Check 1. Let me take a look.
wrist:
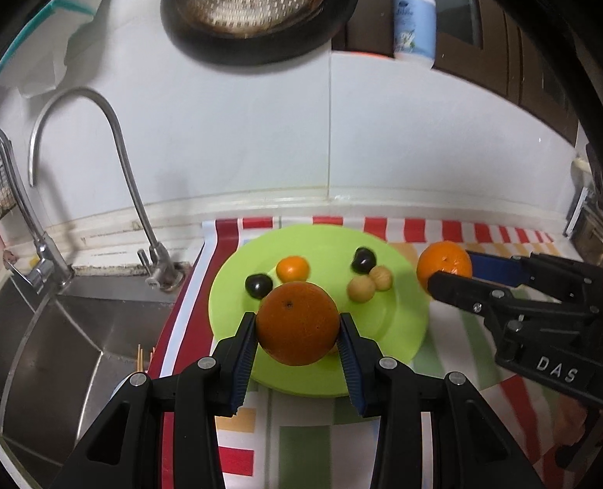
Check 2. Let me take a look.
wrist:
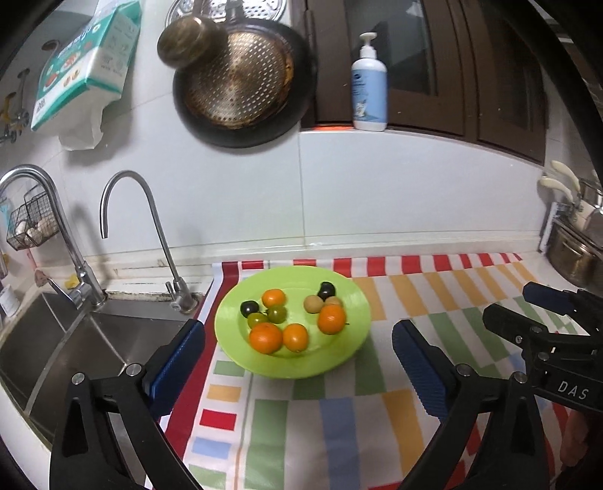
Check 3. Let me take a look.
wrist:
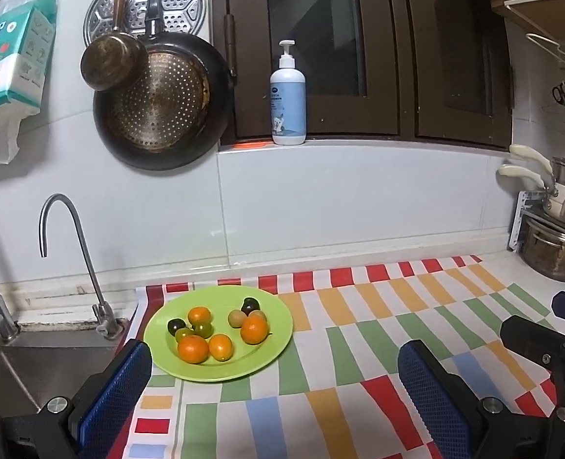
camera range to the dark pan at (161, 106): 15.2 inches
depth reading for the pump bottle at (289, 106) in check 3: 18.4 inches
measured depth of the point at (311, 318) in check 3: 17.6 inches
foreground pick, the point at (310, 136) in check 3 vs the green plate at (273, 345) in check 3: the green plate at (273, 345) in check 3
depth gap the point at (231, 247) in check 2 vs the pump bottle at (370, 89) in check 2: 5.4 inches
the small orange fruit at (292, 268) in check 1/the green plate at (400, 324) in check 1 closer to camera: the green plate
